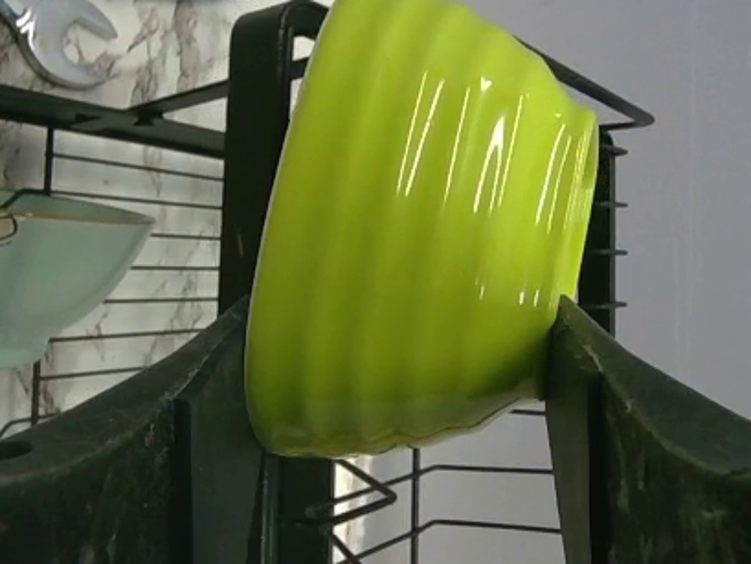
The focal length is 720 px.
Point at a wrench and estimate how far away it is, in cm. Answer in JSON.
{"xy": [39, 19], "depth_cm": 35.9}
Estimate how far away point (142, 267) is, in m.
0.404
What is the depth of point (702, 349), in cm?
44.9
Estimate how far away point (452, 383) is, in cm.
12.3
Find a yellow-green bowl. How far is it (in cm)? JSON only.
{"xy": [423, 243], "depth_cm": 11.8}
